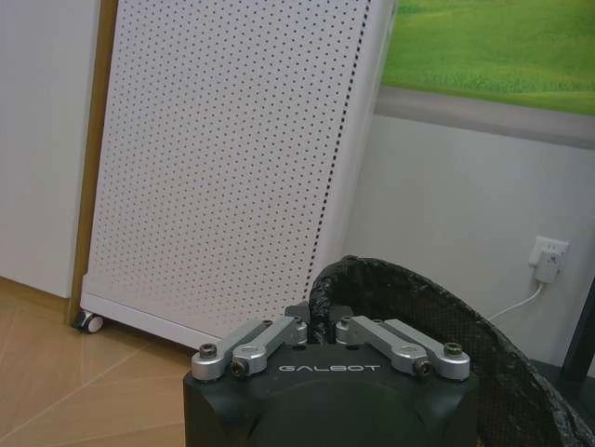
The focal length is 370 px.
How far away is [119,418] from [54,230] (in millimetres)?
469

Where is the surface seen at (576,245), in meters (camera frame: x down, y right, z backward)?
(0.047, 0.782, -1.022)

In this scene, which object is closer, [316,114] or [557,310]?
[316,114]

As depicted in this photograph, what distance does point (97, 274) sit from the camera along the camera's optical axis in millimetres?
861

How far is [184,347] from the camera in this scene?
2.978ft

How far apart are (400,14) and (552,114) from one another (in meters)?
0.513

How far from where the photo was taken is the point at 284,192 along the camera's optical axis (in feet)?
2.354

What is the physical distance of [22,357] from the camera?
29.54 inches

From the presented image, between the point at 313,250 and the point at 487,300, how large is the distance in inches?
26.93

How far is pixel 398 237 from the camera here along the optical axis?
114.9 centimetres

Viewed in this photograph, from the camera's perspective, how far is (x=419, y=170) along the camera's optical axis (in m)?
1.108

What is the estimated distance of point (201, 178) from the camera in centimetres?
76.0

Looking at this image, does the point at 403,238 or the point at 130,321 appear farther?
the point at 403,238

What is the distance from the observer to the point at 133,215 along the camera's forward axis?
81.4 centimetres

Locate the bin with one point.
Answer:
(418, 298)

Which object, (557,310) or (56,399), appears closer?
(56,399)

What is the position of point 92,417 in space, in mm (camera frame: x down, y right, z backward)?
(331, -362, -638)

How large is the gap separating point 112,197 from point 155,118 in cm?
20.7
